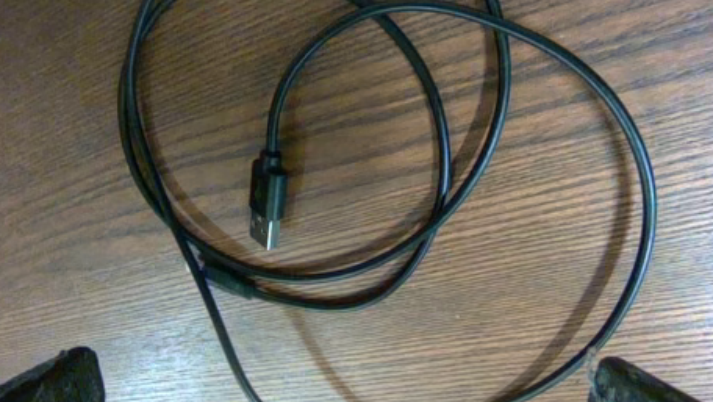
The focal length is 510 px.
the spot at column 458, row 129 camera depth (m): 0.156
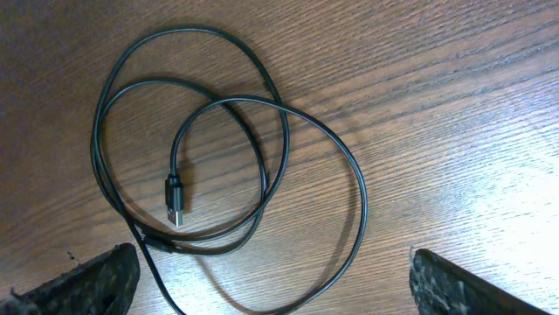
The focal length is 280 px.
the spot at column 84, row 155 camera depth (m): 0.195
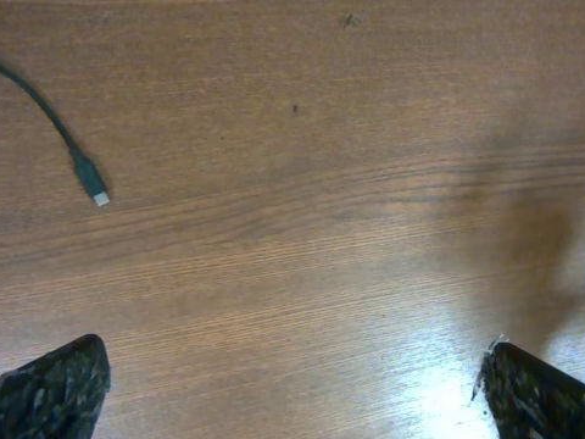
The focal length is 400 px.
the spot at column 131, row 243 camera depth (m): 0.281
